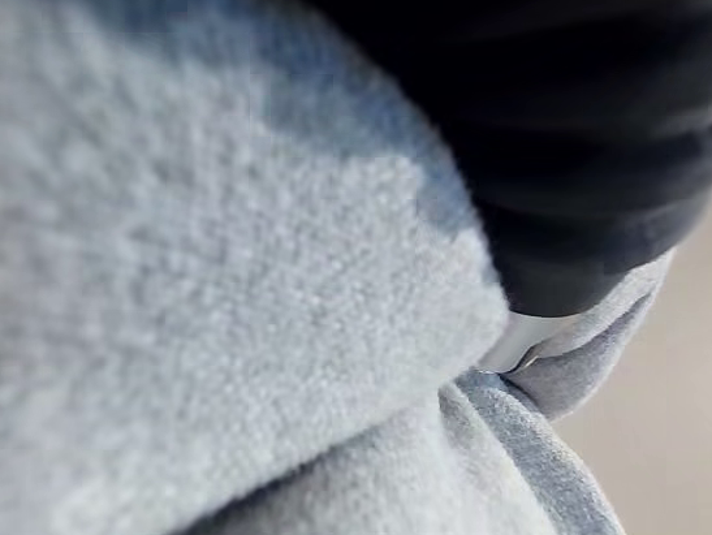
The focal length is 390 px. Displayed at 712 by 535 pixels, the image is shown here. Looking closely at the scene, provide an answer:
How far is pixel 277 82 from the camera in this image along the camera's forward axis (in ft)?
0.158

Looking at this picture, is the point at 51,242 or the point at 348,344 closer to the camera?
the point at 51,242

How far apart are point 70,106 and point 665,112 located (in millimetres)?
69

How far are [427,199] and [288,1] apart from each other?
3.2cm

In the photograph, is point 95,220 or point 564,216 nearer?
point 95,220

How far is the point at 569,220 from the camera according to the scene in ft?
0.211

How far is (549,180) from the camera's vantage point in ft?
0.188

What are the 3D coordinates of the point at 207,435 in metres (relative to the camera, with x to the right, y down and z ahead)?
(-0.021, 0.024, 0.054)

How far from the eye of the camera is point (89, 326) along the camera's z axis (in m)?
0.044

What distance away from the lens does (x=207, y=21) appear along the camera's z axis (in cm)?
4.4

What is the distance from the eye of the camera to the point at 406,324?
66 millimetres

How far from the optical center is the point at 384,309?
2.50 inches

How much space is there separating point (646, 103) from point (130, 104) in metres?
0.059

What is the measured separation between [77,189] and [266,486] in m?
0.049

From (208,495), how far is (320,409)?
0.065 ft

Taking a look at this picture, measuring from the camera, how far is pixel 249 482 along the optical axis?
0.193 feet

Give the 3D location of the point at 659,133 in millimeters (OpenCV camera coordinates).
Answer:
(40, -18, 54)

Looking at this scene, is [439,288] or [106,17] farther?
[439,288]

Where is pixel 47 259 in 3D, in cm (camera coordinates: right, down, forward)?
(-3.1, -0.1, 3.9)

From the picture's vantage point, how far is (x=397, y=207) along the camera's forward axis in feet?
0.191
